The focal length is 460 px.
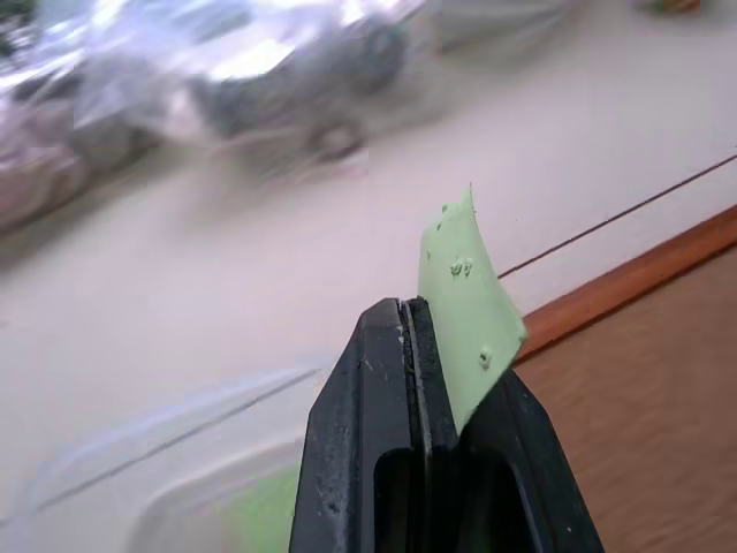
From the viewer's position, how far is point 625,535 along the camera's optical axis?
6.82 inches

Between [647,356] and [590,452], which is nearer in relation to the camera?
[590,452]

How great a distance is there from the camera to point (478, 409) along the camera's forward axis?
0.064 meters

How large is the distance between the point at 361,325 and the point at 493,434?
0.094 feet

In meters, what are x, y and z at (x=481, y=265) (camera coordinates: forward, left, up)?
(0.072, -0.018, 0.002)

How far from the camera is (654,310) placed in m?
0.224

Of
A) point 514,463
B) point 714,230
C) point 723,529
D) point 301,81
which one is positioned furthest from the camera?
point 301,81

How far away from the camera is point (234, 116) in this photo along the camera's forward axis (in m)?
0.274

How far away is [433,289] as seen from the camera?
8.6 centimetres

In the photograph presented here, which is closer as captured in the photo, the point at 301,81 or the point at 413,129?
the point at 301,81

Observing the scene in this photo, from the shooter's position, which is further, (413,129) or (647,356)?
(413,129)

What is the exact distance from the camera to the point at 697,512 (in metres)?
0.174

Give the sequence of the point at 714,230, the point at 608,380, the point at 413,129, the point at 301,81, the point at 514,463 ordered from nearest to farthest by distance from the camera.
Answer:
the point at 514,463, the point at 608,380, the point at 714,230, the point at 301,81, the point at 413,129

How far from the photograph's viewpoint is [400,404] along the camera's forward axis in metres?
0.063

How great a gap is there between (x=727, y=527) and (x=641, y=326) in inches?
3.43

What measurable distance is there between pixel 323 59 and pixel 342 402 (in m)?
0.265

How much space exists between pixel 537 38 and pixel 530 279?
182 millimetres

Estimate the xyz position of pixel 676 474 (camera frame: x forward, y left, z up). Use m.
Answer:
(0.182, -0.126, -0.080)

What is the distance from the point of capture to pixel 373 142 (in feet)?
1.006

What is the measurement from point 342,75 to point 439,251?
0.741 feet

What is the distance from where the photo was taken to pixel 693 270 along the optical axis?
0.768 ft

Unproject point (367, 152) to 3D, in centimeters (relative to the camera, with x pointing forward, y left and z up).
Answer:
(30.2, 0.0, 8.4)

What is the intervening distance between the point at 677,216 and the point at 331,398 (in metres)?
0.248
